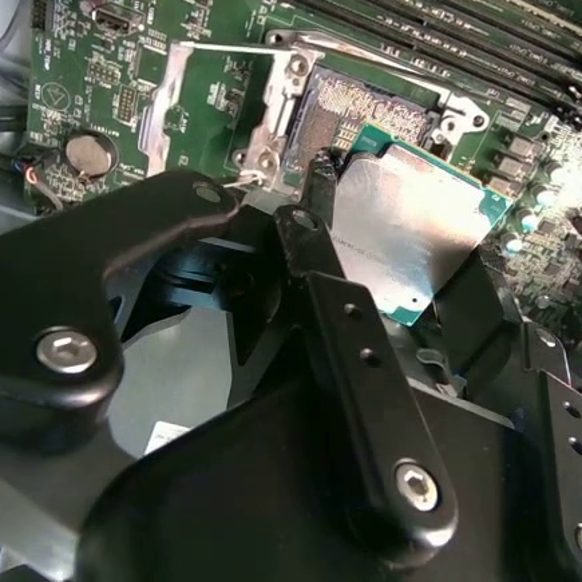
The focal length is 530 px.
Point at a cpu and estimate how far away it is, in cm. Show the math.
Position in the image: (406, 224)
Opposite edges: (334, 192), (461, 264)
Apparent size = √((461 - 334)² + (264 - 192)²) = 146 px
True size ≈ 4.1 cm
Depth = focal length × true size / apparent size = 530 × 4.1 / 146 = 14.9 cm
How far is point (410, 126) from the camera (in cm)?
23.7
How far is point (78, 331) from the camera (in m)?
0.065
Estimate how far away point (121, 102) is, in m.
0.234
